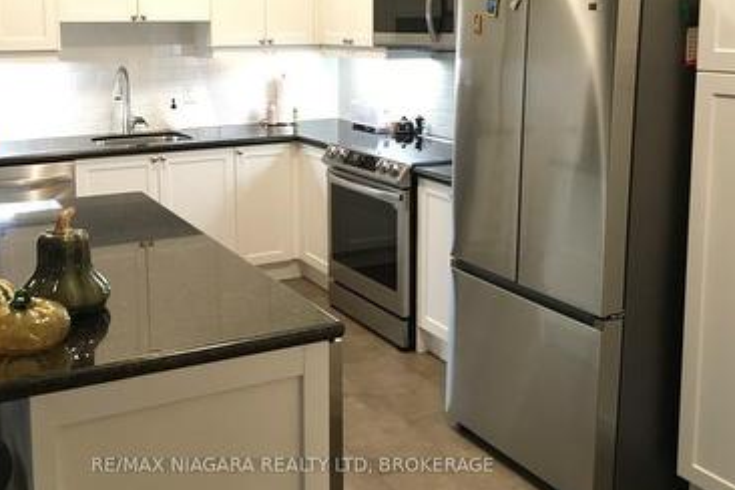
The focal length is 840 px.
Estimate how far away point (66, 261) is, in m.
1.858
